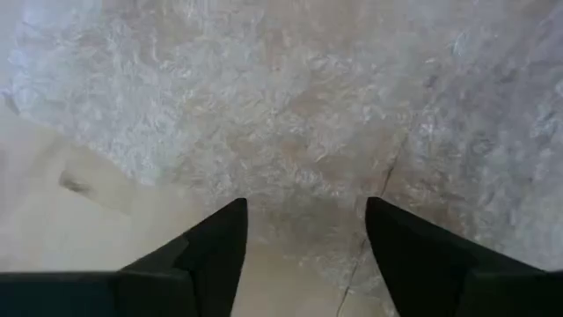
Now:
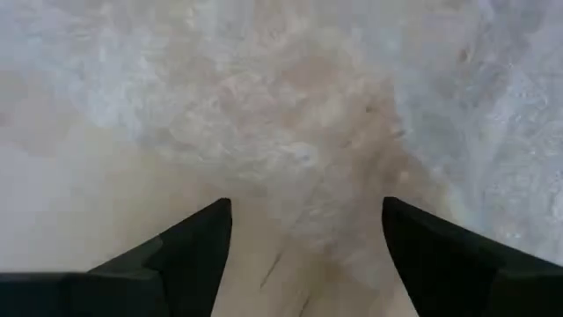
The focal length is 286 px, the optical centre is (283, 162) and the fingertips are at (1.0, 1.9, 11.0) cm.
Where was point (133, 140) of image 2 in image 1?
[184, 195]
